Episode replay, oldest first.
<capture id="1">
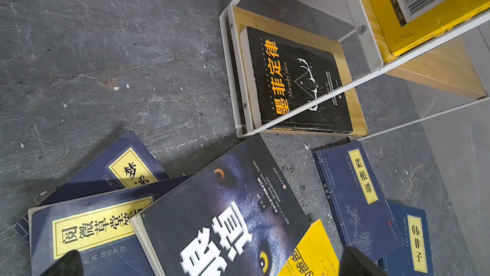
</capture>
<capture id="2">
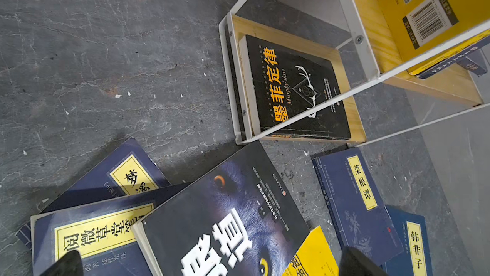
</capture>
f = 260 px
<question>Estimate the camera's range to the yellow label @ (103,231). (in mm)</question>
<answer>239</answer>
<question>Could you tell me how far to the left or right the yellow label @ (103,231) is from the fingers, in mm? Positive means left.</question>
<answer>+99</answer>
